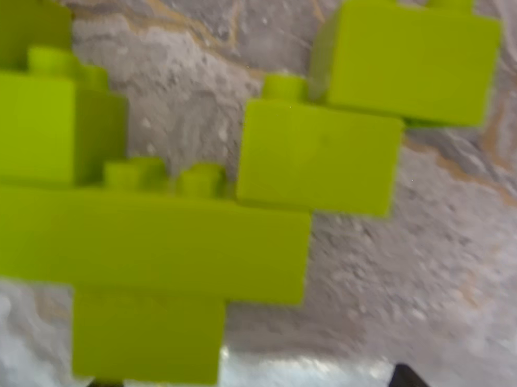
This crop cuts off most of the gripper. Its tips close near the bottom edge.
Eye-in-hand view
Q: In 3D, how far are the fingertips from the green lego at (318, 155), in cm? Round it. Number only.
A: 6
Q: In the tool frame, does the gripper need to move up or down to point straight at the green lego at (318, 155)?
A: up
